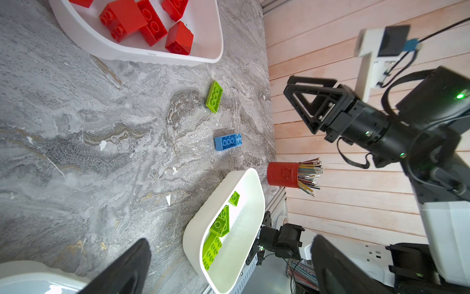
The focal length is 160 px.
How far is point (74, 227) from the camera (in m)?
0.196
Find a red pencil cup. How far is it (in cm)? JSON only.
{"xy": [281, 170], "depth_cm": 62.0}
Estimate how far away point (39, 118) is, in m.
0.175
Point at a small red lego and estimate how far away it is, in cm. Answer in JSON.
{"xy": [154, 31], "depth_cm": 25.4}
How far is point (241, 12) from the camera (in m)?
0.511
